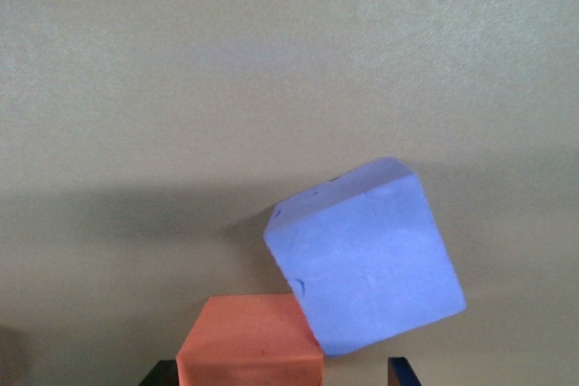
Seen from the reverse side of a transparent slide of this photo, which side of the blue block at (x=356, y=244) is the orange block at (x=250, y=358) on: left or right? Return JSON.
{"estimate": "right"}

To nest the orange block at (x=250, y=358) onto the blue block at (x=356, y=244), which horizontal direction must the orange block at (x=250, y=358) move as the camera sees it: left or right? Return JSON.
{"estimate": "right"}

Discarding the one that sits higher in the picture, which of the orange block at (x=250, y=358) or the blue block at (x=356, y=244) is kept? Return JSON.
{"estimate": "the orange block"}

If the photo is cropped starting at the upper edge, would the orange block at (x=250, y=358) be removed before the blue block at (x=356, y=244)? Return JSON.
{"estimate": "no"}

